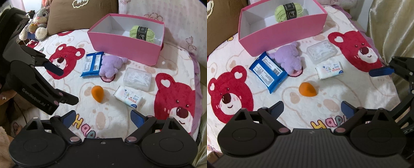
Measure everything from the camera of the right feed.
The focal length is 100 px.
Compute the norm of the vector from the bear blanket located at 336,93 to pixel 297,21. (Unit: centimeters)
25.2
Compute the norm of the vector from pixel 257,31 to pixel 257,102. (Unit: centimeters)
21.1
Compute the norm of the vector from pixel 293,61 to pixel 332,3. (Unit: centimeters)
40.9
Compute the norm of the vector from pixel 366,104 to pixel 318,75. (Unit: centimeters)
20.1
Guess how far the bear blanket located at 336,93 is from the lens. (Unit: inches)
12.0
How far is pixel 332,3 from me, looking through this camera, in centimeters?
38.7
